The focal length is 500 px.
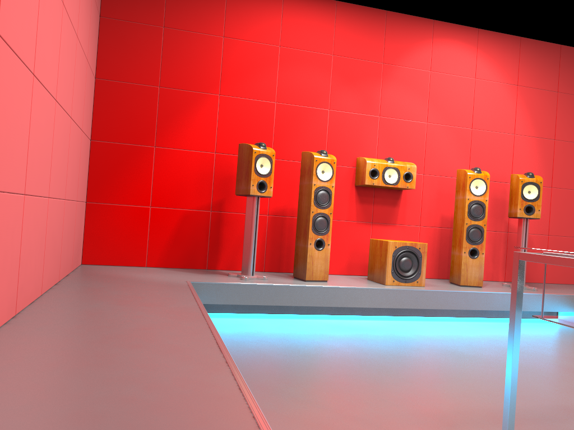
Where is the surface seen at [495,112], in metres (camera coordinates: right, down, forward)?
(2.09, -1.03, 4.98)

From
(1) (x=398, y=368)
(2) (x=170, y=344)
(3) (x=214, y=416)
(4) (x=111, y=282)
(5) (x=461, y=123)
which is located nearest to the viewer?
(3) (x=214, y=416)

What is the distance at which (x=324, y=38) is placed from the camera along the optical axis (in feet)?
14.8

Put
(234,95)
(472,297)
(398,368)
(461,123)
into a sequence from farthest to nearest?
(461,123), (234,95), (472,297), (398,368)

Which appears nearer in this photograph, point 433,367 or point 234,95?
point 433,367

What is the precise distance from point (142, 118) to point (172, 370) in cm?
302

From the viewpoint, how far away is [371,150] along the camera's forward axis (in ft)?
15.2

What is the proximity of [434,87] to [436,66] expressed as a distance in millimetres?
203

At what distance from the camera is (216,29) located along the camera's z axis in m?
4.24

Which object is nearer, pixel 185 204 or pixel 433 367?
pixel 433 367

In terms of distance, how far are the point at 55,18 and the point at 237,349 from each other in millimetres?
1904

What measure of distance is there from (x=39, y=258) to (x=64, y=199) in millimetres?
680

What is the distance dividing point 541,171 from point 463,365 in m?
3.22

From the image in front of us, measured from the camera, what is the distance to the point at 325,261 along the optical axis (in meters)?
3.95

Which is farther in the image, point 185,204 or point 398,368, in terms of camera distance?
point 185,204

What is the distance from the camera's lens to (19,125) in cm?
190

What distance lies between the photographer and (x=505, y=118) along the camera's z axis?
16.4ft

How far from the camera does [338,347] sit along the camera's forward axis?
9.53ft

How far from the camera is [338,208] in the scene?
4.55 meters

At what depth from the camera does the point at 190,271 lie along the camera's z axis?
13.3ft

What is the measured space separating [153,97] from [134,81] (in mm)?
191

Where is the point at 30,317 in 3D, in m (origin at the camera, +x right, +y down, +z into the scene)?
(-1.05, 0.42, 2.04)

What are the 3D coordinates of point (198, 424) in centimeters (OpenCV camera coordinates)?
(-20, 47, 112)
